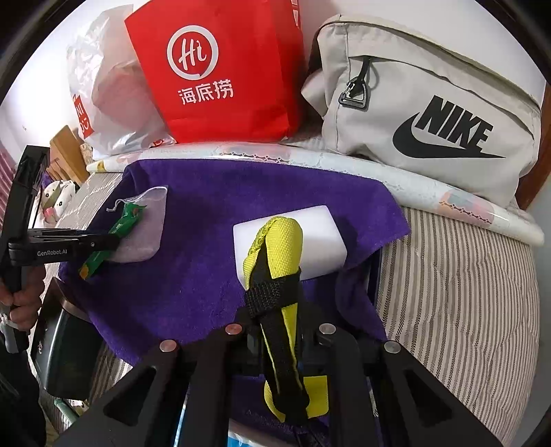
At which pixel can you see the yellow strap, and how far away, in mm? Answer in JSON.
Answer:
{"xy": [275, 254], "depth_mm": 102}

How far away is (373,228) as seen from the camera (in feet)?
0.511

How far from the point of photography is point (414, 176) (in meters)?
0.180

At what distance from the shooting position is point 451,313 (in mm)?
136

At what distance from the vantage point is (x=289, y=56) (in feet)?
0.632

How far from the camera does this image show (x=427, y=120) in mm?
150

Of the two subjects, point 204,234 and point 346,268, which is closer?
point 346,268

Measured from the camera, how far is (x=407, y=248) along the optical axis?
0.586ft

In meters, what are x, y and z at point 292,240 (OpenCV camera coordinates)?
(0.007, 0.003, 0.108)

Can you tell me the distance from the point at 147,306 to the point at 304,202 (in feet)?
0.600

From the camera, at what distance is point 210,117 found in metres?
0.267

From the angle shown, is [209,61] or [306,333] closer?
[306,333]

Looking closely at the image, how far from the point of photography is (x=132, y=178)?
0.821ft

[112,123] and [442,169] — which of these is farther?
[112,123]

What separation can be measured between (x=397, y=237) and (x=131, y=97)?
441 mm

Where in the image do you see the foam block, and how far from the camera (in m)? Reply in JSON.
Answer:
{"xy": [323, 237], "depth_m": 0.154}

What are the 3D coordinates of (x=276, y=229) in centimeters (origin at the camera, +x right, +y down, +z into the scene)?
(-0.2, -0.2, 10.8)

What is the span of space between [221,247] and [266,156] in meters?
0.104

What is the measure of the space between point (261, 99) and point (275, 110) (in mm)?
23
